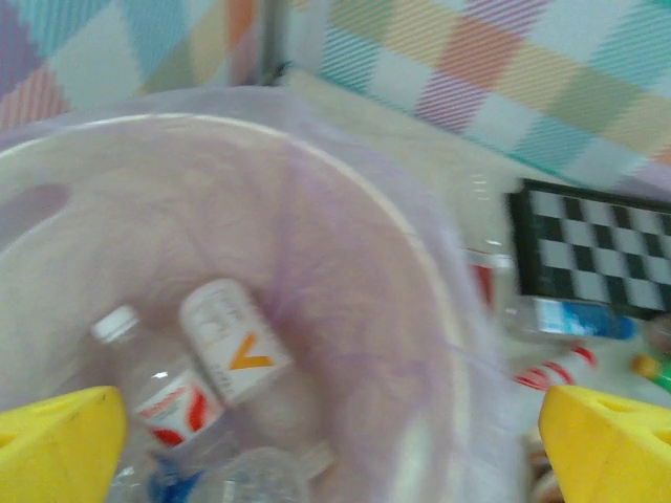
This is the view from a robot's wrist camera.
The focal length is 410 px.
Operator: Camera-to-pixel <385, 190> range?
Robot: 24 centimetres.
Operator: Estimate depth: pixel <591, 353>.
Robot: 51 centimetres.
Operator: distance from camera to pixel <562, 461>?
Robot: 9 centimetres.
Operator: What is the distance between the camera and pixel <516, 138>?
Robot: 66 centimetres.
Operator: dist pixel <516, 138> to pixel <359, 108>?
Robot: 26 centimetres.
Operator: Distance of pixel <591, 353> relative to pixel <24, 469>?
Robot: 59 centimetres.
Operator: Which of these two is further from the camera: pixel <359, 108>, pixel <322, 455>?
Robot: Pixel <359, 108>.
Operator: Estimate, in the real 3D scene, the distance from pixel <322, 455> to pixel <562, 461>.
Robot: 28 centimetres.
